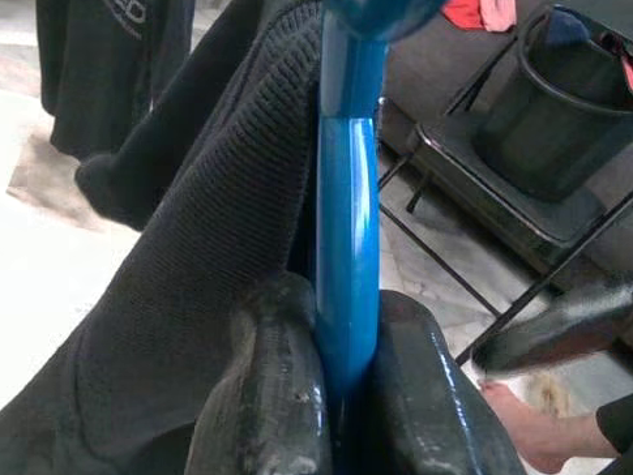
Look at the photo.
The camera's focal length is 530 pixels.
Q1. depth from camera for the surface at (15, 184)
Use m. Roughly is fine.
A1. Approx. 1.07 meters.

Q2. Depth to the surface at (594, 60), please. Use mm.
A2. Approx. 976 millimeters.

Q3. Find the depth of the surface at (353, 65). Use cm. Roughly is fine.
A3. Approx. 7 centimeters.

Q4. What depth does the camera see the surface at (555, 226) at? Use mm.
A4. Approx. 1007 millimeters.

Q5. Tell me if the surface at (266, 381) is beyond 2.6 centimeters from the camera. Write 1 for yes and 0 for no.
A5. 1

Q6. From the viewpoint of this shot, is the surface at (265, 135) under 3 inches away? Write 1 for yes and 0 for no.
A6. 0

